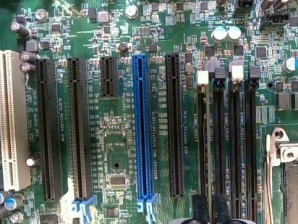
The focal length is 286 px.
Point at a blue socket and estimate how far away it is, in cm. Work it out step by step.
Position in the image: (144, 127)
Endpoints: (140, 54), (145, 200)
Size in the image = √((145 - 140)² + (200 - 54)²) = 146 px
Actual size ≈ 9.1 cm
Depth = focal length × actual size / size in the image = 286 × 9.1 / 146 = 17.8 cm
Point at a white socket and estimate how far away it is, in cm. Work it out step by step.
Position in the image: (12, 120)
Endpoints: (9, 50), (17, 190)
Size in the image = √((17 - 9)² + (190 - 50)²) = 140 px
Actual size ≈ 8.4 cm
Depth = focal length × actual size / size in the image = 286 × 8.4 / 140 = 17.2 cm
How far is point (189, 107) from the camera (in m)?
0.185
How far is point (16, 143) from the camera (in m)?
0.172
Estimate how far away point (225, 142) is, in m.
0.185
